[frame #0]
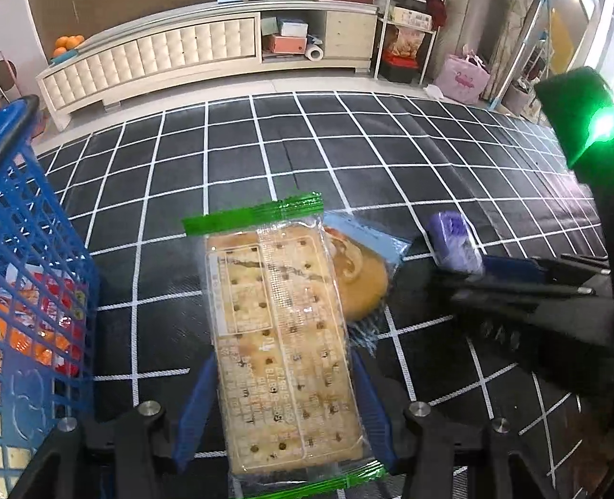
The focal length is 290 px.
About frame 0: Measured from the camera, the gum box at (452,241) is 17 cm away.
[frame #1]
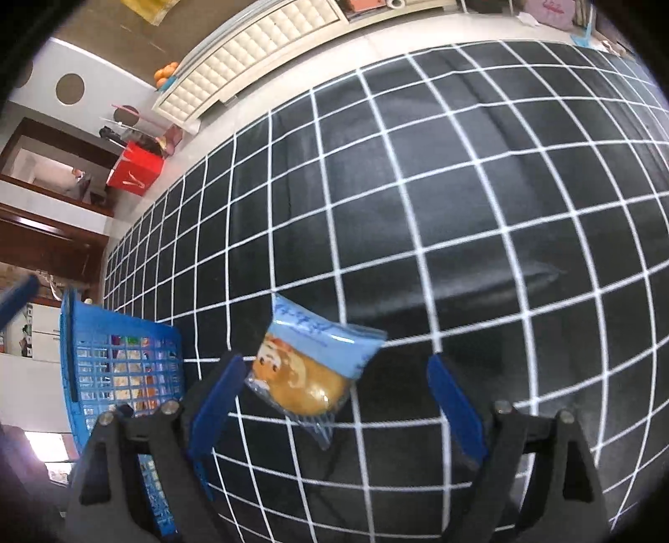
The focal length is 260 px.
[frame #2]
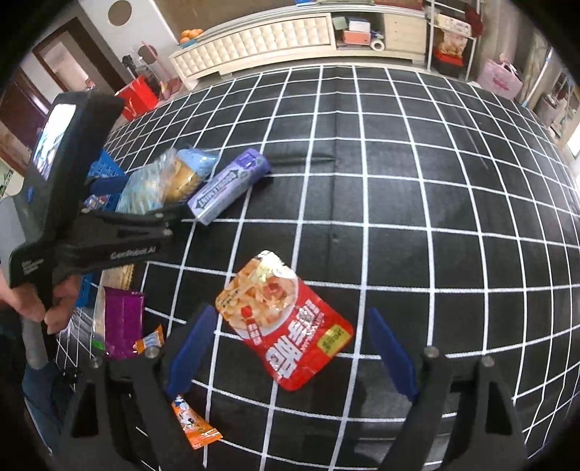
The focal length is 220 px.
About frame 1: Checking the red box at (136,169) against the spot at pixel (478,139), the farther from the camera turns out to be the red box at (136,169).
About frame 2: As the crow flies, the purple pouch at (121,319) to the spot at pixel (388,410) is 24 cm.
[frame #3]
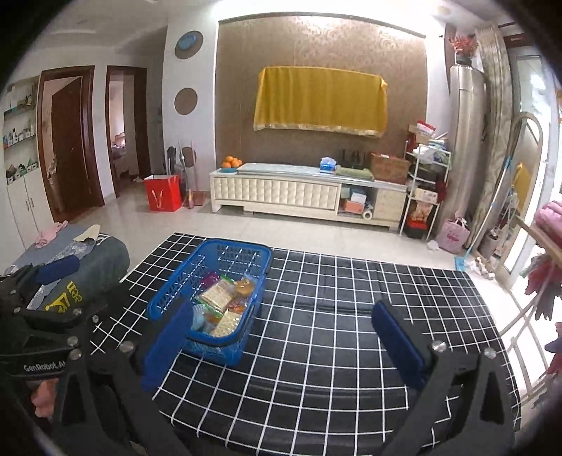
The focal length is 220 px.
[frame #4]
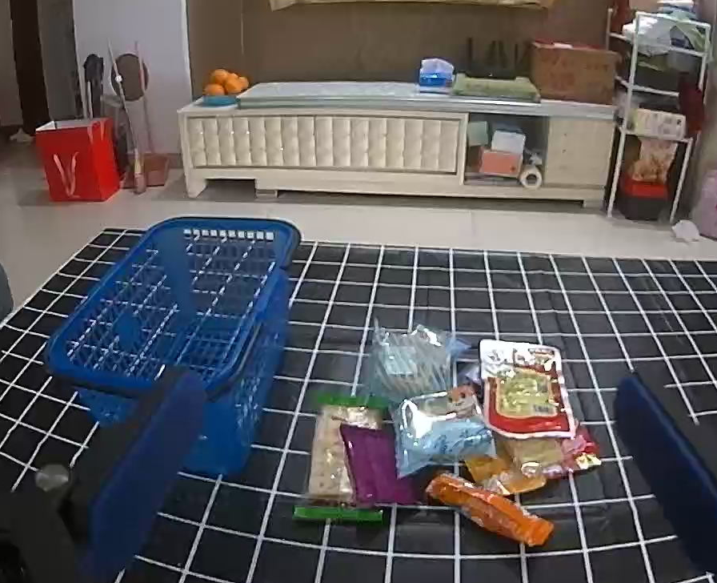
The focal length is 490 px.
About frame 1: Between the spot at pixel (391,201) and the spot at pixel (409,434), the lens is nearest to the spot at pixel (409,434).
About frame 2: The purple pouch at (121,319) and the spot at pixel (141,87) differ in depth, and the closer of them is the purple pouch at (121,319).
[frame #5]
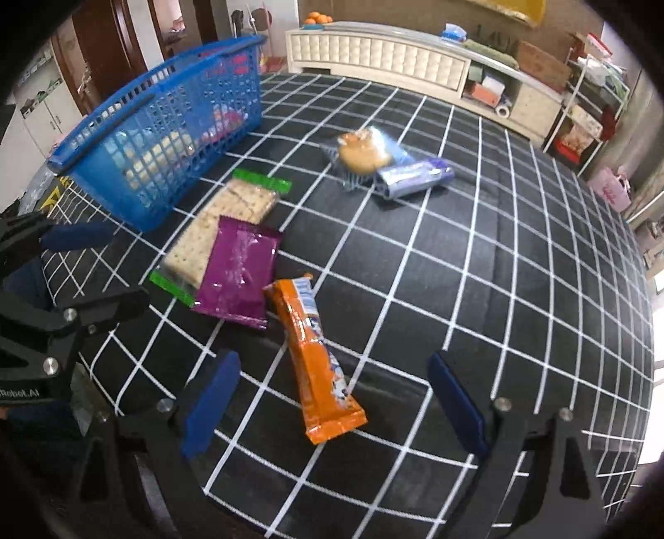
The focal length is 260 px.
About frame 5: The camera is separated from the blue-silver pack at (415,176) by 21 cm.
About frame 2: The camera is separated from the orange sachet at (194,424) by 11 cm.
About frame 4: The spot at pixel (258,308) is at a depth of 38 cm.
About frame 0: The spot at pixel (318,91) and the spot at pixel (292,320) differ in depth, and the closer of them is the spot at pixel (292,320).
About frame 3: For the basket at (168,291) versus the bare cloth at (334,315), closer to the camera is the basket.
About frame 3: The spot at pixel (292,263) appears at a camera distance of 63 cm.
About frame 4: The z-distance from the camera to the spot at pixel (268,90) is 179 cm.
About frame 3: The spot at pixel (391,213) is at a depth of 167 cm.
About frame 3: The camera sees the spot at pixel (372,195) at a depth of 167 cm.
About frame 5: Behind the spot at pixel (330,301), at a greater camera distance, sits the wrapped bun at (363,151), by 4 cm.
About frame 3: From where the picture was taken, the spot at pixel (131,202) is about 217 cm away.
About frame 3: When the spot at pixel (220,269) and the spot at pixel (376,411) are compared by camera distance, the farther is the spot at pixel (220,269).
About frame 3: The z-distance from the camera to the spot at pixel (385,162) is 153 cm.
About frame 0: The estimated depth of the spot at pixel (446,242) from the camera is 17 cm.
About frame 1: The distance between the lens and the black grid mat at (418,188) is 14 cm.
